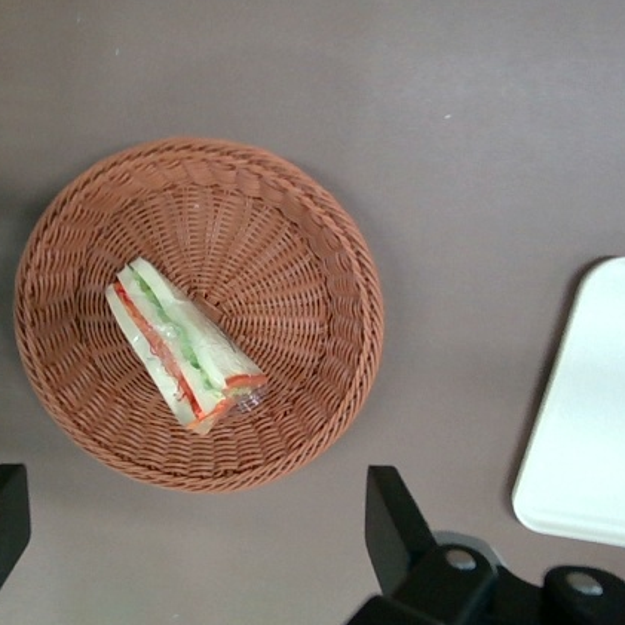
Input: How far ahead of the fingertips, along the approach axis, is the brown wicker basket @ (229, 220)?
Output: About 320 millimeters, forward only.
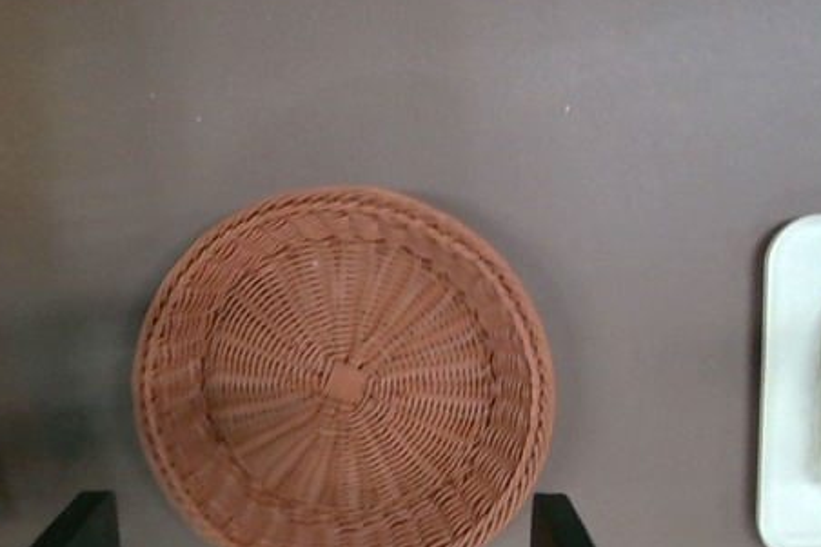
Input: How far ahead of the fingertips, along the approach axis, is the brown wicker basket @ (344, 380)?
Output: About 352 millimeters, forward only.
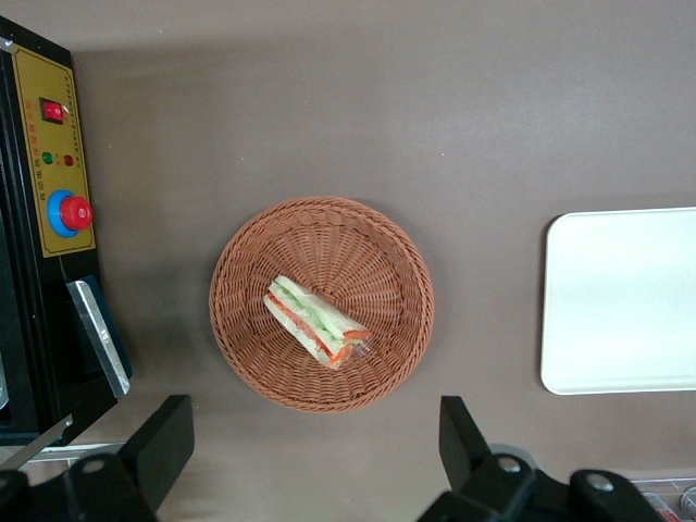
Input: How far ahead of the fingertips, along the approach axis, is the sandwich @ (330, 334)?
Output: About 320 millimeters, forward only.
